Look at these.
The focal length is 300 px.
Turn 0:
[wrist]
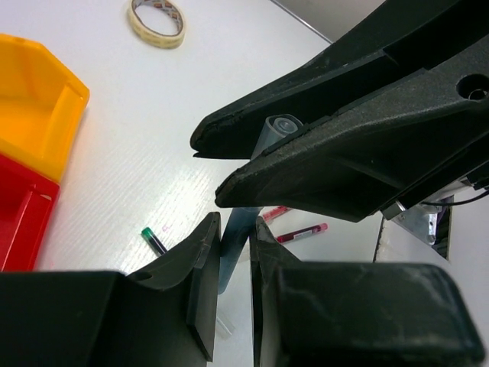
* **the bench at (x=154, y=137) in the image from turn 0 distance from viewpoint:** 370 mm
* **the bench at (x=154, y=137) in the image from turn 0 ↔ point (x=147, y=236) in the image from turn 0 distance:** 127 mm
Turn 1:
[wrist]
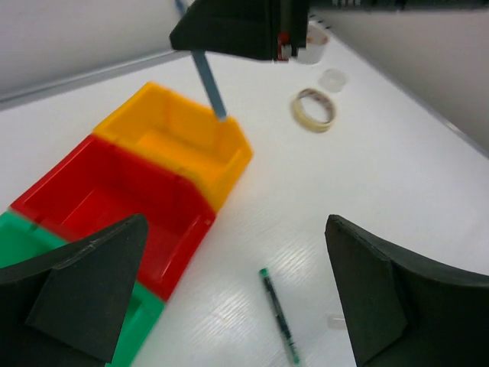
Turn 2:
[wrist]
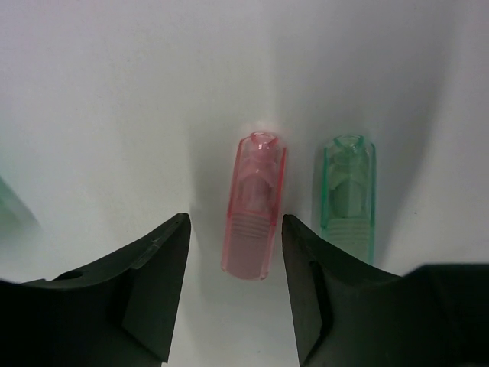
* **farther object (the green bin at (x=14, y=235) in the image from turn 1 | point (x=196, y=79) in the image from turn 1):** point (x=196, y=79) in the image from turn 1
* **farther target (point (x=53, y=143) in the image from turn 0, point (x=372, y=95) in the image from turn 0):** point (x=53, y=143) in the image from turn 0
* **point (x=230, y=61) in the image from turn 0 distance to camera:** 480 mm
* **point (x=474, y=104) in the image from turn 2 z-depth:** 107 mm
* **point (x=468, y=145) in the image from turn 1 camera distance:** 606 mm
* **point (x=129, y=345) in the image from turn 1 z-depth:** 284 mm
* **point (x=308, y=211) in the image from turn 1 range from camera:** 446 mm
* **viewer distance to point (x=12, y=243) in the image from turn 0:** 230 mm
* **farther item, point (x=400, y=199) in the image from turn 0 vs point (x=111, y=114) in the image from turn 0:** point (x=111, y=114) in the image from turn 0
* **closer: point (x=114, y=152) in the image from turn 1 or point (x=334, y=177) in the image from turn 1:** point (x=114, y=152) in the image from turn 1
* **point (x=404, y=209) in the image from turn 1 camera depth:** 483 mm
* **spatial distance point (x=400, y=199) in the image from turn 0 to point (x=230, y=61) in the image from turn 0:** 413 mm
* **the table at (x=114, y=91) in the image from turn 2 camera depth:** 126 mm
